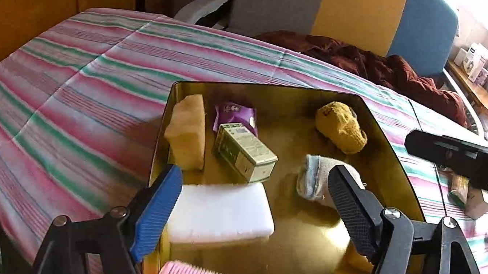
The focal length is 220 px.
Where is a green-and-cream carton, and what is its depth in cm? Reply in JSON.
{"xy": [245, 151], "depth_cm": 21.7}
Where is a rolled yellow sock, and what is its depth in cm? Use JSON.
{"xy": [341, 122], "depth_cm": 27.2}
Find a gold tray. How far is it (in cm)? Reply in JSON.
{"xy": [383, 166], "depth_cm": 25.7}
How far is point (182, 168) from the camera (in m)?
0.23
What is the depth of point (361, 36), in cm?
88.7
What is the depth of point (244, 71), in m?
0.40
